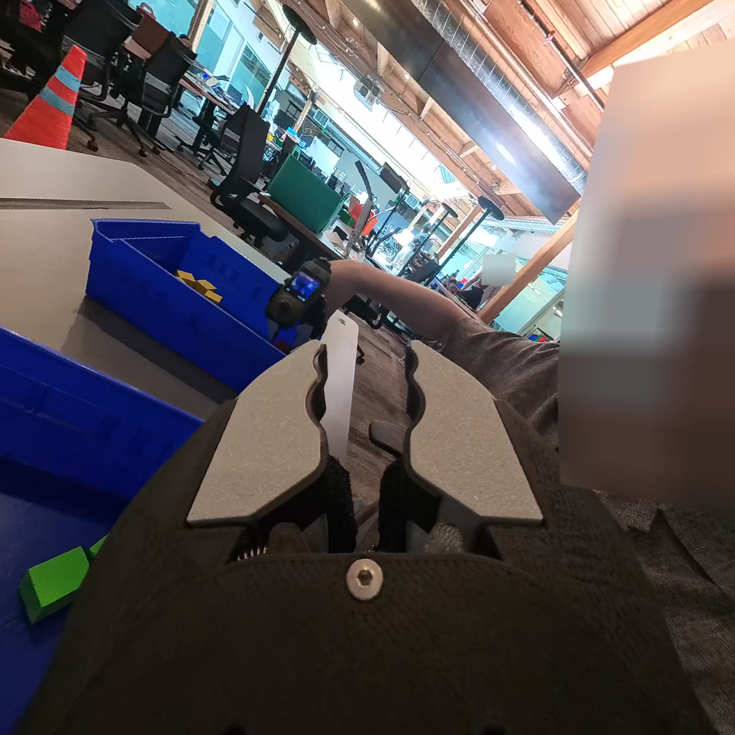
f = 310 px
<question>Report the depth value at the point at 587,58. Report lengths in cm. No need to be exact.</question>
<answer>310</answer>
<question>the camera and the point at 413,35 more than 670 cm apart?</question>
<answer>no</answer>
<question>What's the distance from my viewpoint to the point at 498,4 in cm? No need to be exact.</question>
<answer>306</answer>
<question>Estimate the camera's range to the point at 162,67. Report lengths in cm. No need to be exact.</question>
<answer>277</answer>
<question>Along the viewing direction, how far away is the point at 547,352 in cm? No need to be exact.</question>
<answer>41</answer>
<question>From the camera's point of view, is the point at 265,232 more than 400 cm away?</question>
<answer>no</answer>
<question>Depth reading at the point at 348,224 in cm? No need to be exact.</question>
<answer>390</answer>
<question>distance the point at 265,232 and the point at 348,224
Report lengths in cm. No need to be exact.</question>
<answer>185</answer>
